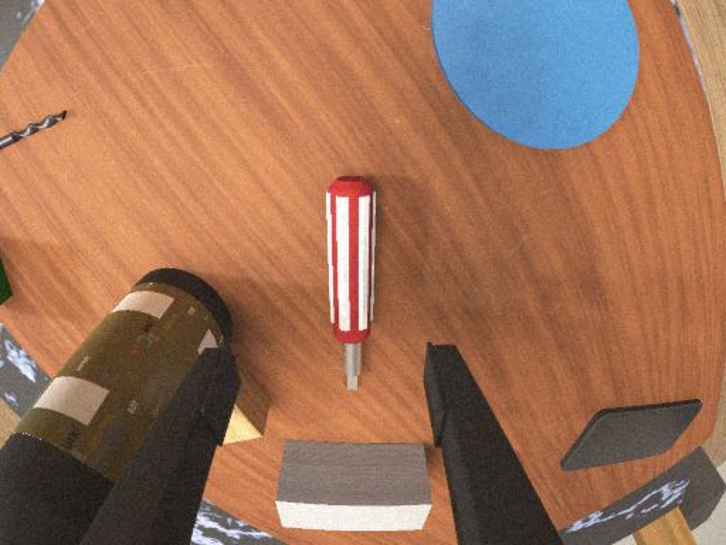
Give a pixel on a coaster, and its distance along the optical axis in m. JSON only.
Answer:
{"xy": [539, 65], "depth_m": 0.122}

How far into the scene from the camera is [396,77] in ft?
0.424

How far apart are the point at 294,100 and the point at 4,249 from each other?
0.203 metres

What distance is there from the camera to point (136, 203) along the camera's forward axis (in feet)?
0.489

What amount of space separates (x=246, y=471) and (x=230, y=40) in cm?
26.7

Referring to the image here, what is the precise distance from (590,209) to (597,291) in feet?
0.159

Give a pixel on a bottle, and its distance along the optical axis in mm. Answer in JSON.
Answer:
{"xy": [104, 406], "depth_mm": 90}

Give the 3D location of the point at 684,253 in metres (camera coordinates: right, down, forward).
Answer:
(0.189, -0.011, 0.164)

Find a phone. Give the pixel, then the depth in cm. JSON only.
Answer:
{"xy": [630, 433], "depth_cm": 22.5}

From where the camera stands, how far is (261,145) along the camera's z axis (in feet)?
0.460

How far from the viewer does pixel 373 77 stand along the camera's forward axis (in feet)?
0.424

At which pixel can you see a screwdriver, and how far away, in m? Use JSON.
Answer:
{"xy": [350, 268], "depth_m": 0.146}

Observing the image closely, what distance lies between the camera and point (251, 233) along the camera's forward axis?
0.516ft

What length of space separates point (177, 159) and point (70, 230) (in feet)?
0.261

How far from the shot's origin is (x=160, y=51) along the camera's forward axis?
120 mm

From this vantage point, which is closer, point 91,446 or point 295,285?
point 91,446

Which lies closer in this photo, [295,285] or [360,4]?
[360,4]

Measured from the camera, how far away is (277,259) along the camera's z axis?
16.3 centimetres

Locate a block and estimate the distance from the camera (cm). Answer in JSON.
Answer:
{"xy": [353, 486], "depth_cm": 19.2}

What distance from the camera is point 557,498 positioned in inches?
11.00

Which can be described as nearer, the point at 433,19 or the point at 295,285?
the point at 433,19

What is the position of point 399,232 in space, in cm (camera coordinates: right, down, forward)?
(1.5, -1.7, 15.8)
